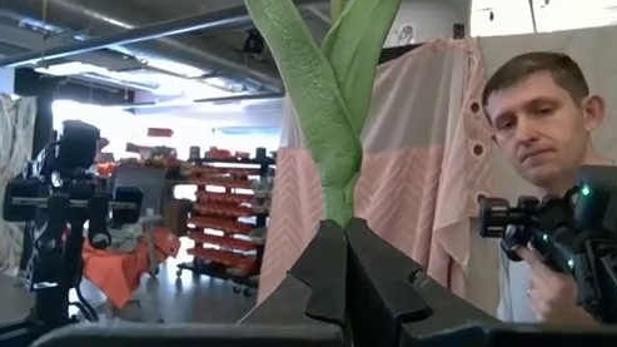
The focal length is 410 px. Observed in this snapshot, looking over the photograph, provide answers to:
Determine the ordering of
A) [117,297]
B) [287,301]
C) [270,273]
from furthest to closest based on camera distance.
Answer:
1. [117,297]
2. [270,273]
3. [287,301]

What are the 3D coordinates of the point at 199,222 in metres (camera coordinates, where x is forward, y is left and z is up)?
(3.673, 0.990, -0.444)

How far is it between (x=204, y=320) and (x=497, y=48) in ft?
8.293

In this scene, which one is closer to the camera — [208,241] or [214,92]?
[208,241]

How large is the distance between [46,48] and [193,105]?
174.6 cm

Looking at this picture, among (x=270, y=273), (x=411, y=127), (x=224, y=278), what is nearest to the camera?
(x=411, y=127)

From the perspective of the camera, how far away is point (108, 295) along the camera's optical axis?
241.9cm

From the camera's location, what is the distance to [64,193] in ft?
1.946

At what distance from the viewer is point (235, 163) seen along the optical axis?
3646 millimetres

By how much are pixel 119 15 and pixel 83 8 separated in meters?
0.333

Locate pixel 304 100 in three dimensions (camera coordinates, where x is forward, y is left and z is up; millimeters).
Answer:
(114, 1, 20)

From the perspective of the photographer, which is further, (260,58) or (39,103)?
(260,58)

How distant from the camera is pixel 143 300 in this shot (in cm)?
321.6

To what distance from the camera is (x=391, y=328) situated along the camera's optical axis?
0.064m

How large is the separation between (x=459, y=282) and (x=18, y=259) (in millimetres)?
3722

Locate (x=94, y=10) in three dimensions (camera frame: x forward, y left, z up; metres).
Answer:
(4.033, 2.151, 1.635)

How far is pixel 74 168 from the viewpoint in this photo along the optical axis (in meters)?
0.648

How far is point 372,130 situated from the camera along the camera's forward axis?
1.790m

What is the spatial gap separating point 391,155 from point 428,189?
21.6 cm

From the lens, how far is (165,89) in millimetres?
5551

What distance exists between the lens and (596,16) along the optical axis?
3943mm

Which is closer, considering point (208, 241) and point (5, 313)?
point (5, 313)

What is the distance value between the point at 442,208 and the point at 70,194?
1.322 meters
